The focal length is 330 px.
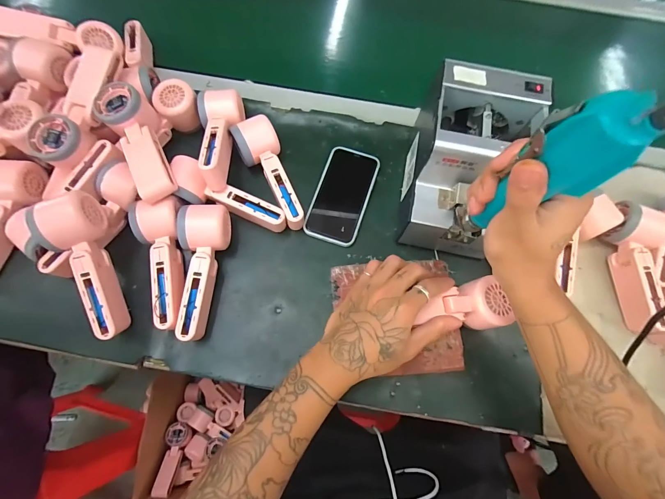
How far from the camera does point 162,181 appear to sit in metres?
0.387

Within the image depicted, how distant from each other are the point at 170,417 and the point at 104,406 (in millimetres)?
185

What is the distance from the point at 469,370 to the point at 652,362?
0.234 metres

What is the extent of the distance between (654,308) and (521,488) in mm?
857

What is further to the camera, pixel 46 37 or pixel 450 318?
pixel 46 37

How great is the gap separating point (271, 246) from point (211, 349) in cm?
15.0

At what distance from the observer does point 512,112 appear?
36.8cm

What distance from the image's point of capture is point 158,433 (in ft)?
2.751

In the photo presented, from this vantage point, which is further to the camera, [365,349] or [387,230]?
[387,230]

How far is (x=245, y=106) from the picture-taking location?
50.6cm

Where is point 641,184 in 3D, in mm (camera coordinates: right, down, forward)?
(476, -99, 500)

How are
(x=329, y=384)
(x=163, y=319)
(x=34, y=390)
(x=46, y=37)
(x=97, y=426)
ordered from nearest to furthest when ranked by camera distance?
(x=329, y=384), (x=163, y=319), (x=46, y=37), (x=34, y=390), (x=97, y=426)

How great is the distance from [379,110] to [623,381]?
43.7cm

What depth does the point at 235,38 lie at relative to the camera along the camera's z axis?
1300 millimetres

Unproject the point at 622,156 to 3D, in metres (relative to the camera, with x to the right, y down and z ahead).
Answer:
(0.160, -0.051, 0.179)

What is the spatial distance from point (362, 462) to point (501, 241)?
0.482 m

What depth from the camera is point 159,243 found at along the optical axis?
15.78 inches

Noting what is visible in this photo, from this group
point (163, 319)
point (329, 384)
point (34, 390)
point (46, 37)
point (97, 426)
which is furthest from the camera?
point (97, 426)

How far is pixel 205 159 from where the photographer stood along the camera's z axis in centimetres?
39.7

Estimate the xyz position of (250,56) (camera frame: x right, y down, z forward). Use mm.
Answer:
(-343, -810, 1361)

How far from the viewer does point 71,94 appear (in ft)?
1.375

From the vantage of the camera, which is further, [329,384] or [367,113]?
[367,113]

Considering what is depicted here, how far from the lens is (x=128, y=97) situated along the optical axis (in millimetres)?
411
